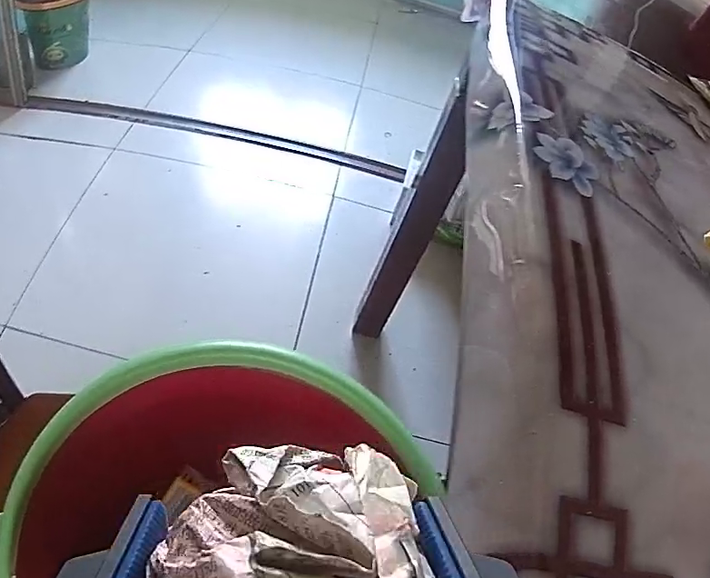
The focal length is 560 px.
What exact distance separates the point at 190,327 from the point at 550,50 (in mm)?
831

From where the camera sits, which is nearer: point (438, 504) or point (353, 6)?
point (438, 504)

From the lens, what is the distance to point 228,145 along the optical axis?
144.6cm

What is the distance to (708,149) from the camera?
52.5 cm

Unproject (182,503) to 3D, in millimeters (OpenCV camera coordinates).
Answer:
(-111, 138, 331)

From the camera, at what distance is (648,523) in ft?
0.730

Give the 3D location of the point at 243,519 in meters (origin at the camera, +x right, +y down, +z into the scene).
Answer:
(-0.019, 0.040, 0.089)

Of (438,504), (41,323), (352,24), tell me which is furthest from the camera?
(352,24)

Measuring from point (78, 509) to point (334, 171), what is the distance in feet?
4.181

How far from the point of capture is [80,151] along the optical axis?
132.1 centimetres

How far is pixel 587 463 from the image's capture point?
23.4 centimetres

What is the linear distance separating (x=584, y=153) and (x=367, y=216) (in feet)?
3.273

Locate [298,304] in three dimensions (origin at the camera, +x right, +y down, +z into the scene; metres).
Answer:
(-0.119, 0.033, 1.172)

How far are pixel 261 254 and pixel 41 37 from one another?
108.1cm

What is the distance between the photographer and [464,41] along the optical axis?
2.260 m

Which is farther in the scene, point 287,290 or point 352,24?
point 352,24

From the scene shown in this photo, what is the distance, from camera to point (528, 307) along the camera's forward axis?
0.944ft

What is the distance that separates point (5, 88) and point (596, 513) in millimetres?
1773

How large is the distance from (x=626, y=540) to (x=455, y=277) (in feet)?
3.728

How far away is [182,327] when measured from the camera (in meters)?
1.069

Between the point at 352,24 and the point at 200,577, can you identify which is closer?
the point at 200,577

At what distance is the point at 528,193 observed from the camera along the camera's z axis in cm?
34.8

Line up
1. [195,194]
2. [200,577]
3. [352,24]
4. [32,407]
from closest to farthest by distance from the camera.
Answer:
[200,577], [32,407], [195,194], [352,24]
